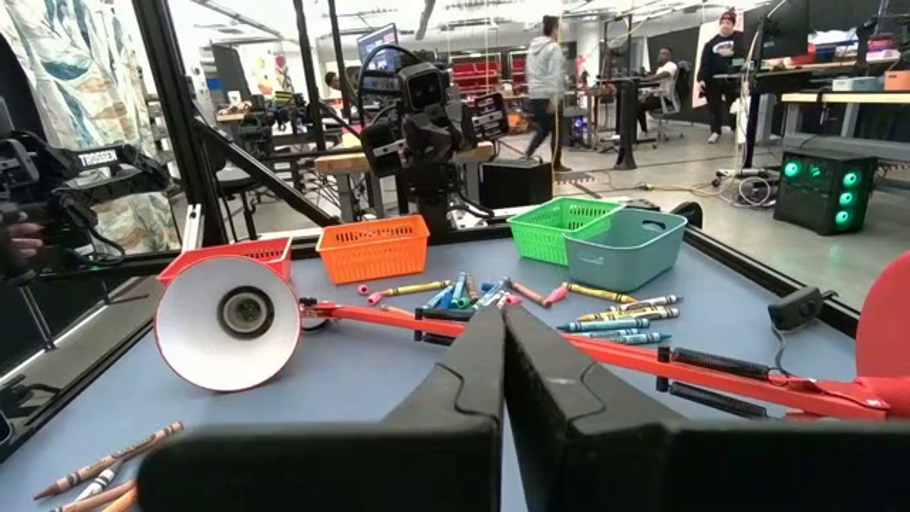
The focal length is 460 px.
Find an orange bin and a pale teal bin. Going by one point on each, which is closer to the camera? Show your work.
Orange bin: at (374, 249), depth ≈ 62.2 cm
Pale teal bin: at (620, 256), depth ≈ 50.6 cm
Depths: 50.6 < 62.2
Answer: pale teal bin
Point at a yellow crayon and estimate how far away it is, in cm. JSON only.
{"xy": [602, 293], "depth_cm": 52.1}
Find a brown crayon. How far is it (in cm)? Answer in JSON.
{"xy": [90, 471], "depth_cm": 32.3}
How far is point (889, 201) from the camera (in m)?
3.343
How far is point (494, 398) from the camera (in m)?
0.065
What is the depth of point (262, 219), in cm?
328.2
